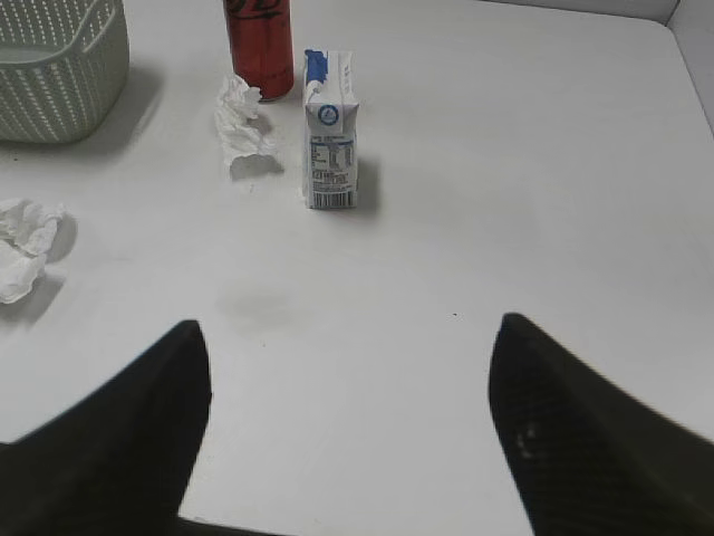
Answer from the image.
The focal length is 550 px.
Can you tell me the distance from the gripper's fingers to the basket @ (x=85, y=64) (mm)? 412 mm away.
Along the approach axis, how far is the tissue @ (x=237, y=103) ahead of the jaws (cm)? About 38.4 cm along the axis.
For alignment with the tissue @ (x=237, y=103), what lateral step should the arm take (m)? I'd say 0.093 m to the left.
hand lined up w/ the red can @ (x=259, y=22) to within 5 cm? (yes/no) No
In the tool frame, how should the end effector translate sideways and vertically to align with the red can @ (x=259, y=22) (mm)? It's 72 mm to the left and 53 mm up in the gripper's frame.
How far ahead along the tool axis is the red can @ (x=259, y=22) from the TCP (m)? 0.405 m or so.
